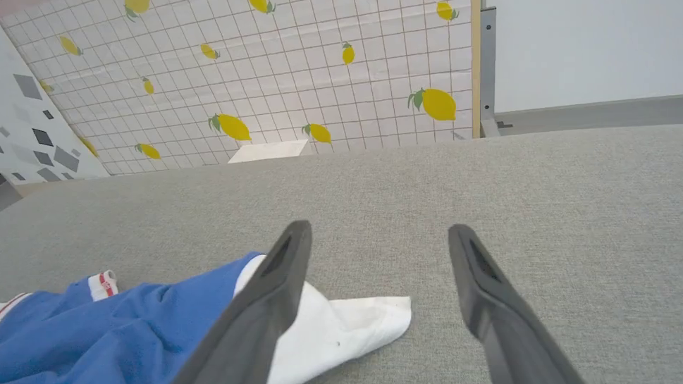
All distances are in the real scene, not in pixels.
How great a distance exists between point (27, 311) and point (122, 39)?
87.6 cm

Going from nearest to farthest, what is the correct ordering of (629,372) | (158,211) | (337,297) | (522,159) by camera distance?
(629,372)
(337,297)
(522,159)
(158,211)

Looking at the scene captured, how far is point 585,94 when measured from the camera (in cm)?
94.1

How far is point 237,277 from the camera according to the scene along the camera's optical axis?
0.841ft

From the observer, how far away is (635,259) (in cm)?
22.2

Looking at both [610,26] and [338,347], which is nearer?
[338,347]

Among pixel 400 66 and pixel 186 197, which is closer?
pixel 186 197

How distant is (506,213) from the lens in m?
0.285

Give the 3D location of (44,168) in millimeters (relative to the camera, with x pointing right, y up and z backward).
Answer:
(-1107, 89, -1362)

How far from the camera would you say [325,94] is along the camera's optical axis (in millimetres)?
925

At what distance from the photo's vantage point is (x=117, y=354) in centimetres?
20.0

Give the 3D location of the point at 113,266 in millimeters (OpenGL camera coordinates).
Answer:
(-221, -73, -352)

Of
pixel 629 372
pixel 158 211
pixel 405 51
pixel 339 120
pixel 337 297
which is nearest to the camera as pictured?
pixel 629 372

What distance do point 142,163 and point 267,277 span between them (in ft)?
4.276

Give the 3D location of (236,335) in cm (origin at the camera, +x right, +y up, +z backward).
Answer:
(-2.1, -2.9, -7.2)

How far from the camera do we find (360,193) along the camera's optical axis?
359 millimetres

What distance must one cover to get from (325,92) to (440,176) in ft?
2.068

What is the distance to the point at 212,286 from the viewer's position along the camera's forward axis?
0.845ft

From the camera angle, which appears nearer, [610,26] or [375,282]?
[375,282]

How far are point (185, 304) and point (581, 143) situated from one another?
1.335ft

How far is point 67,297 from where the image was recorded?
0.997 ft

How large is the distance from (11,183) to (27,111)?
476 mm

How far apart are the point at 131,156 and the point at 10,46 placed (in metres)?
0.430
